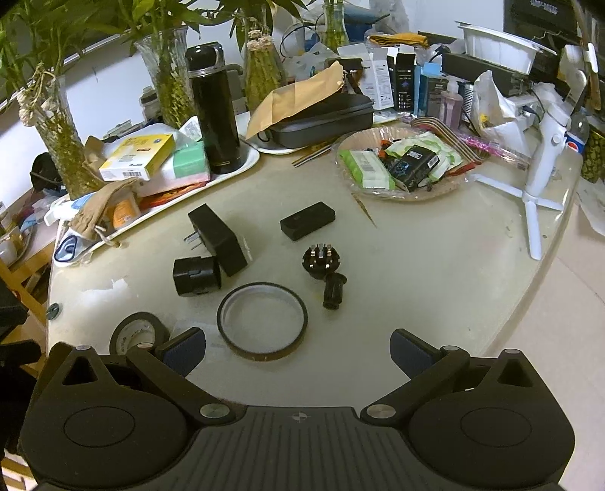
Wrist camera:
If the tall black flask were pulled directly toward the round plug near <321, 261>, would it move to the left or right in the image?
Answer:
right
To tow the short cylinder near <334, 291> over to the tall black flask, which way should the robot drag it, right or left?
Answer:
left
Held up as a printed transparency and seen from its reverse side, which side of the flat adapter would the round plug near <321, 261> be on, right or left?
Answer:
left
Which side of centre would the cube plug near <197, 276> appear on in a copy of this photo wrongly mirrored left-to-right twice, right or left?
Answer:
left
